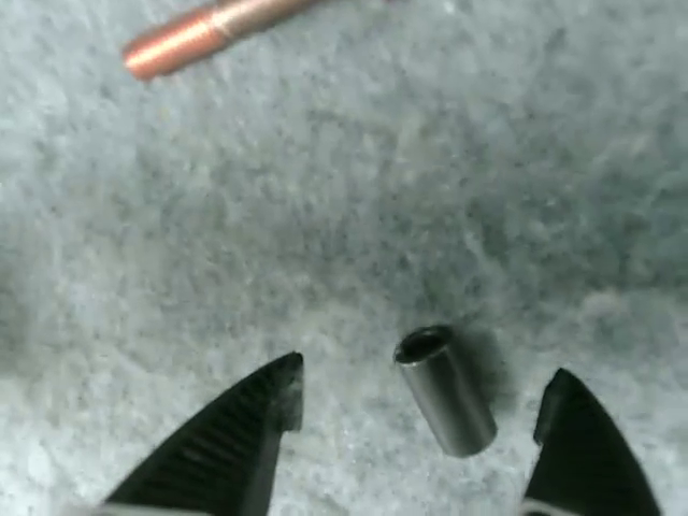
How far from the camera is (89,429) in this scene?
0.184 meters

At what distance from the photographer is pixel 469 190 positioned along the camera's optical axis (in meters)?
0.109

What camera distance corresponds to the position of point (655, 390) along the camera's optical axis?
121 millimetres

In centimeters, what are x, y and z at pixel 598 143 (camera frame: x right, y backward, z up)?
(4.9, -9.8, 2.3)

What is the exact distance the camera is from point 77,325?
0.160 m

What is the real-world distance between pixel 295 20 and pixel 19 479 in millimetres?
233

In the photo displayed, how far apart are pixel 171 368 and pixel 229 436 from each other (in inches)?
2.98

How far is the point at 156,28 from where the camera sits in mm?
108

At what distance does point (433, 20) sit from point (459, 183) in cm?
3.3

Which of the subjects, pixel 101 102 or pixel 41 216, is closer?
pixel 101 102

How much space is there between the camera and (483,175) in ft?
0.350

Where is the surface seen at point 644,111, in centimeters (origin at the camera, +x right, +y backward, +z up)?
(5.6, -9.4, 2.8)

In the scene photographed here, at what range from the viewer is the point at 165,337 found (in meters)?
0.153

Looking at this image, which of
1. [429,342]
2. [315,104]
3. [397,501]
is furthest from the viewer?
[397,501]

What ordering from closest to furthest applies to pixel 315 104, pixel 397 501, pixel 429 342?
pixel 315 104, pixel 429 342, pixel 397 501

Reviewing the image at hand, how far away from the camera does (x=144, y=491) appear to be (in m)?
0.078

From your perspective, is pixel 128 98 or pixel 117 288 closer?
pixel 128 98

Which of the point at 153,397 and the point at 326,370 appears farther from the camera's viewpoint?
the point at 153,397

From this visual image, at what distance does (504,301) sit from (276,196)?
0.203ft

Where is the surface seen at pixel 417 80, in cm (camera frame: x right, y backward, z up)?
(1.3, -10.1, 3.7)

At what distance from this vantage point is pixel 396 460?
15.3 cm

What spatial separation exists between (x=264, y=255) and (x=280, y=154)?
0.029 m

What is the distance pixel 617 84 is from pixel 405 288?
64 millimetres
